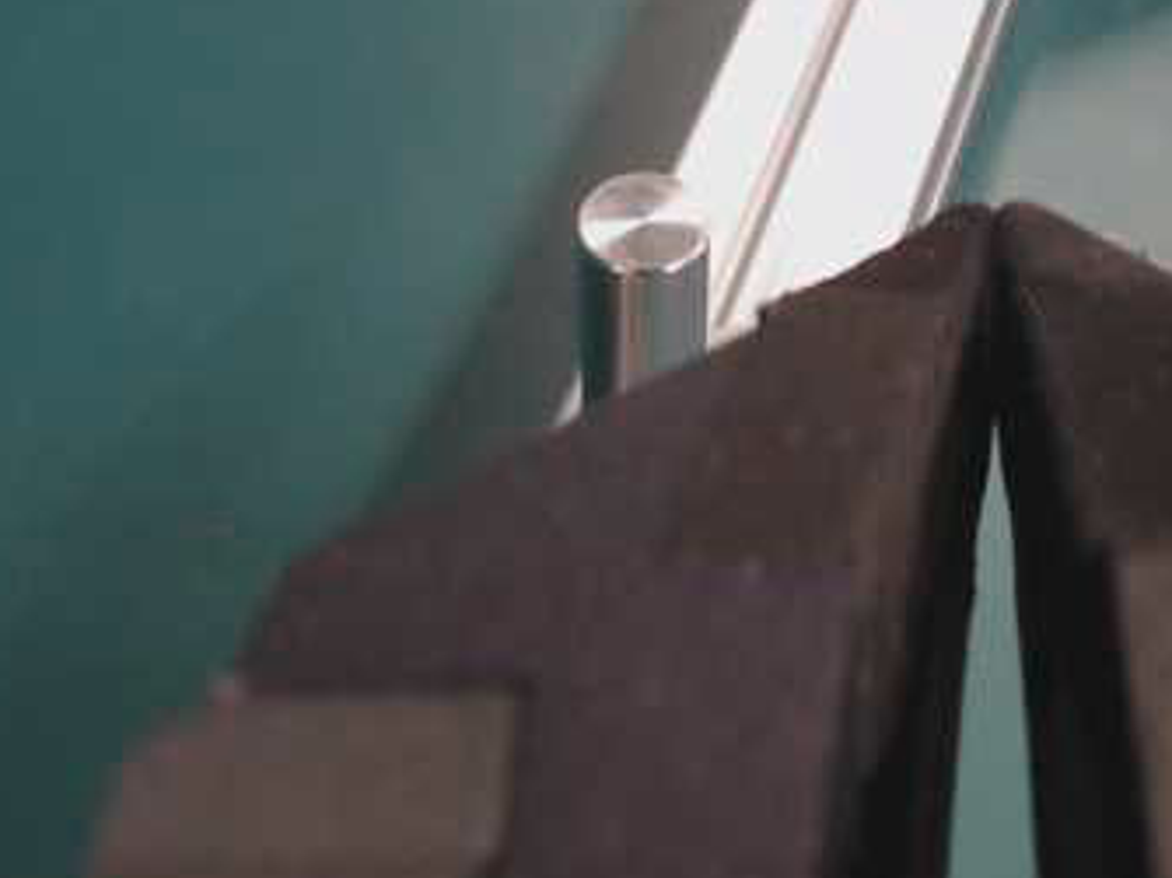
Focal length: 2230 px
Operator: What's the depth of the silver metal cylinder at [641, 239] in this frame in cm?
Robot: 18.8
